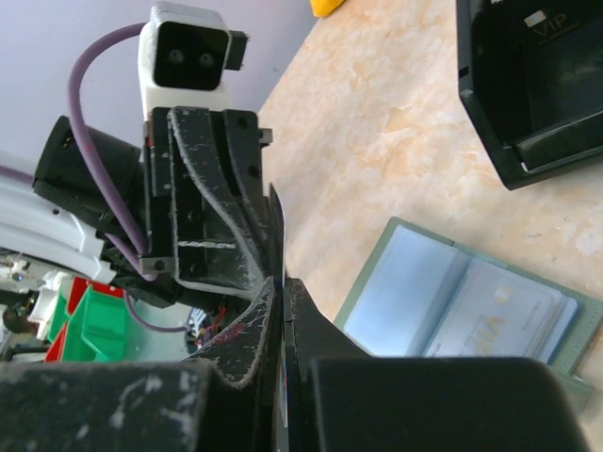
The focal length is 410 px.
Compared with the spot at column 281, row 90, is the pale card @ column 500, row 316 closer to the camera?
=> yes
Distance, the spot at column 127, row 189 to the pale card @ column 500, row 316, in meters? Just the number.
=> 0.258
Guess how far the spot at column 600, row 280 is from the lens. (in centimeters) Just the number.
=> 22.0
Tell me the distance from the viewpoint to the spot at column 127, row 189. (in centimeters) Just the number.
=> 28.5
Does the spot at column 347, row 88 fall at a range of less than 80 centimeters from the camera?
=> yes
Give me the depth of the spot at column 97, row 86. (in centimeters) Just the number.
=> 63.0
